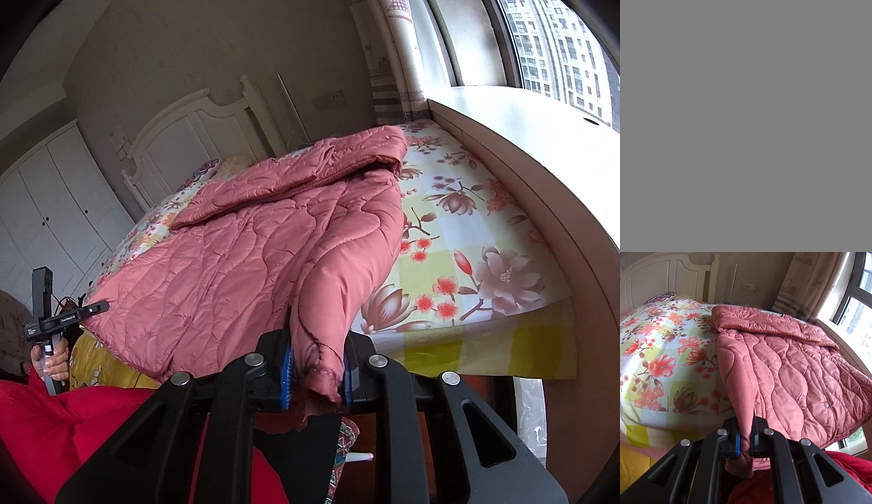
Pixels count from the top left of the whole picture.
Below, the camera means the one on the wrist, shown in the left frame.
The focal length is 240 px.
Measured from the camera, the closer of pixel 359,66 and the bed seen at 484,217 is the bed seen at 484,217.
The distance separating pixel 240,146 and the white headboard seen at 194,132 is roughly 36.7 cm.
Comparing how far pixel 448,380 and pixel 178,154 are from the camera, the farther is pixel 178,154.
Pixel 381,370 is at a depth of 7.2 cm.
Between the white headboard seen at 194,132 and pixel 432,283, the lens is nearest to pixel 432,283.
